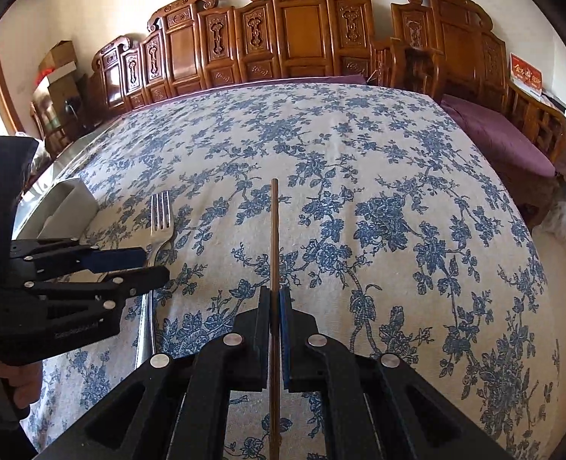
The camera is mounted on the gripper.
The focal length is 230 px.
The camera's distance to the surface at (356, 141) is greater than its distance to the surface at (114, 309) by 18.9 cm.
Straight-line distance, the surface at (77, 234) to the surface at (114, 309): 23.2 cm.
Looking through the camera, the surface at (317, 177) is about 23.4 cm away.
